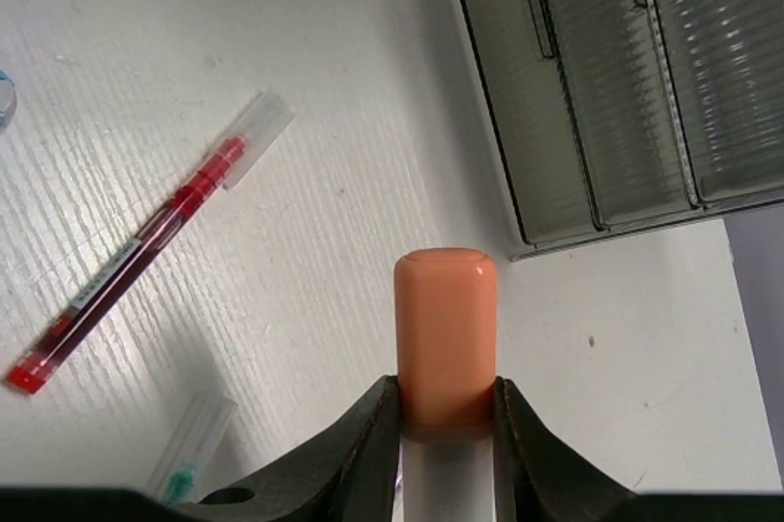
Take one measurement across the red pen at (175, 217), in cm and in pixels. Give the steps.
Actual size: about 14.2 cm
Edge pixels: (21, 388), (282, 100)
Apparent size = sqrt((282 - 21)^2 + (388 - 100)^2) = 389 px
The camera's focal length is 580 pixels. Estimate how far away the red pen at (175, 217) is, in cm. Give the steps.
Distance from the camera = focal length * actual size / apparent size = 580 * 14.2 / 389 = 21.2 cm
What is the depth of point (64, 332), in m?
0.18
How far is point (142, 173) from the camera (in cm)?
20.5
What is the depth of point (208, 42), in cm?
22.3
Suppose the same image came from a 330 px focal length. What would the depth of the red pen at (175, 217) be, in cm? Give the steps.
Distance from the camera = focal length * actual size / apparent size = 330 * 14.2 / 389 = 12.0 cm
